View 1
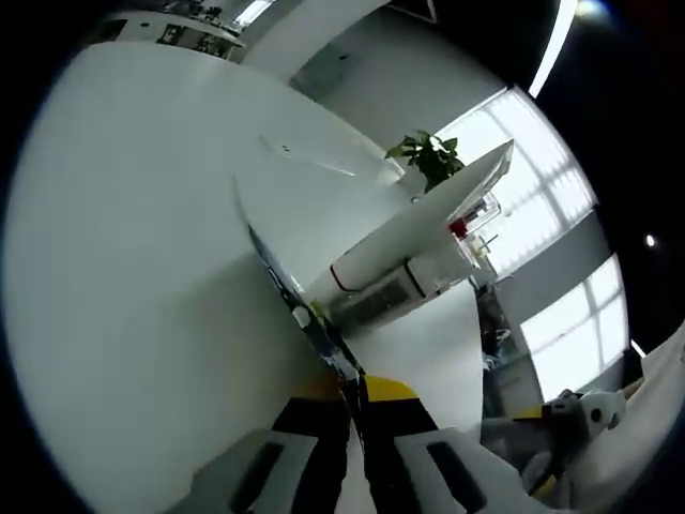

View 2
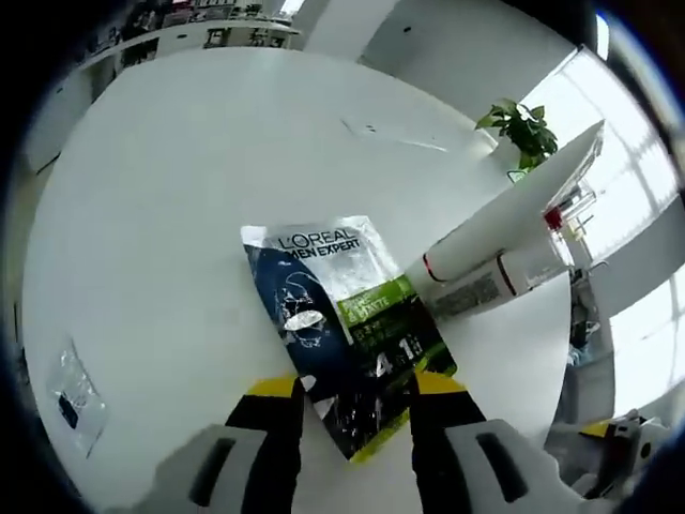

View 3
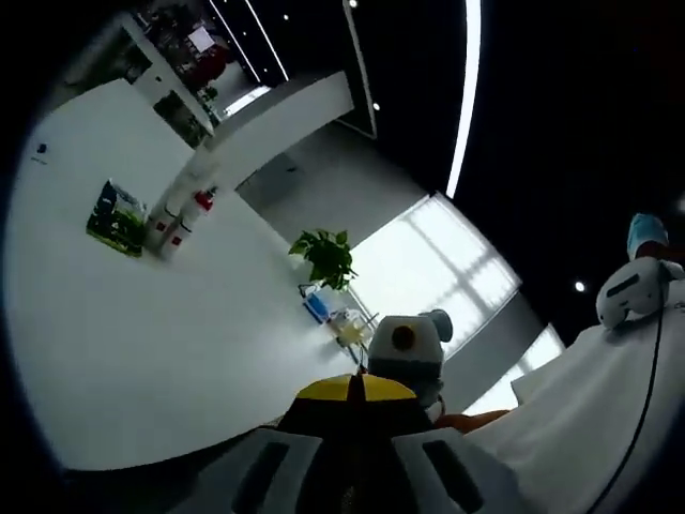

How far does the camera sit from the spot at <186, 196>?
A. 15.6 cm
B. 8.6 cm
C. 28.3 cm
C
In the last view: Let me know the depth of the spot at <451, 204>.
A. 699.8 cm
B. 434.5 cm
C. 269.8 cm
C
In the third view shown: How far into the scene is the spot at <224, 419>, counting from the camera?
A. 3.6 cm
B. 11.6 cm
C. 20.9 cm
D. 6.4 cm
C
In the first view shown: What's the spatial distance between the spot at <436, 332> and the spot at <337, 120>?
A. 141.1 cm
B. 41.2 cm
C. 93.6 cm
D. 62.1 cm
C
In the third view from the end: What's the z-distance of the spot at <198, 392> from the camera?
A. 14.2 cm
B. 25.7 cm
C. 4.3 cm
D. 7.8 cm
D
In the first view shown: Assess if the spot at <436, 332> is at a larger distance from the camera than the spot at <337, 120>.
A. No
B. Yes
A
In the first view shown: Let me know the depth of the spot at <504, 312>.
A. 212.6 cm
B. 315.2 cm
A
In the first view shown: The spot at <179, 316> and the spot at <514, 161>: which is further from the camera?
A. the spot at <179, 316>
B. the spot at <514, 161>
B
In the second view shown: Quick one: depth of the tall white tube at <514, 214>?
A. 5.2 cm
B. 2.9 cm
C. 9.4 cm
C
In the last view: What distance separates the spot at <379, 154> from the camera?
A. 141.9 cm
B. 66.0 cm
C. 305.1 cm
C
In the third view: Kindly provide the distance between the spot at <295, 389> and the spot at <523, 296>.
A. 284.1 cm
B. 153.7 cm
A
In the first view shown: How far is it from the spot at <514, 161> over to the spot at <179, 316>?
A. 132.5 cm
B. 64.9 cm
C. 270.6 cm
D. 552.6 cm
C
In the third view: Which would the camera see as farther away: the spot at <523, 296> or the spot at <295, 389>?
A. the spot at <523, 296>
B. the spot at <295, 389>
A
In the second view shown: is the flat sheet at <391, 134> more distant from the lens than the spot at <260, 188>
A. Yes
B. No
A
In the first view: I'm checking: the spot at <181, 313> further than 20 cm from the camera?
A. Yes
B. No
B
